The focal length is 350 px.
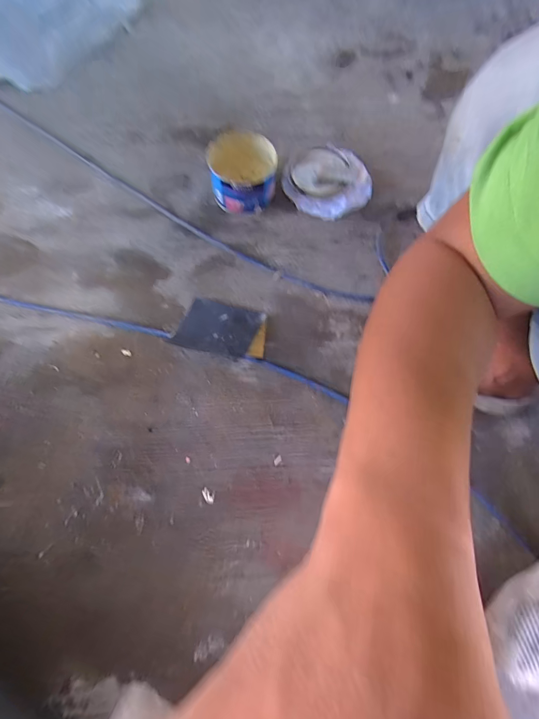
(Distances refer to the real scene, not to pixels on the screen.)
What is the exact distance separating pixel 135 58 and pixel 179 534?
1246mm

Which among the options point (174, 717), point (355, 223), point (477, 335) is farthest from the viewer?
point (355, 223)

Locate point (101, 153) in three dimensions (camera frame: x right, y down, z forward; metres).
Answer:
(-0.388, -0.475, 0.808)

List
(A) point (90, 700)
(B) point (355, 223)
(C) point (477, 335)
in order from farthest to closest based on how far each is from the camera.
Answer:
(B) point (355, 223), (A) point (90, 700), (C) point (477, 335)

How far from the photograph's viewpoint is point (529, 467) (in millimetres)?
577

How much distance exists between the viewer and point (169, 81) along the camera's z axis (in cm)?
98.2

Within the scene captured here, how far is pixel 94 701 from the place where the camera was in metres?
0.46

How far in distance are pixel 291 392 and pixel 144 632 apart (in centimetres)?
40.3

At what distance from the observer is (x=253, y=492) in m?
0.55

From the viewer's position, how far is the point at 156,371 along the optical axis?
0.61 meters

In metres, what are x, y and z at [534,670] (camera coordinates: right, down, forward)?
(0.335, 0.393, 0.443)

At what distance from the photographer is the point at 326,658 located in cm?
9.8

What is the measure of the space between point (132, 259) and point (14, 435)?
377mm

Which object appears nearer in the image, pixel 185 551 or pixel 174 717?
pixel 174 717

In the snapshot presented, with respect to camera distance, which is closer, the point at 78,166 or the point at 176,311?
the point at 176,311

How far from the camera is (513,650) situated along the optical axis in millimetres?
447

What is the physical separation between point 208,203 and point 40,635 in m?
0.79

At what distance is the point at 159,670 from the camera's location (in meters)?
0.47

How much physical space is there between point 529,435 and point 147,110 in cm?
108.0

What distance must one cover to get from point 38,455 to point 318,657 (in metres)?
0.61

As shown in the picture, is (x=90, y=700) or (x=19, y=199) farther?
(x=19, y=199)

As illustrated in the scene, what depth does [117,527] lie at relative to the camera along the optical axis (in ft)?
1.73

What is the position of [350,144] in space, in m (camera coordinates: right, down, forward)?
(0.208, -0.549, 0.893)
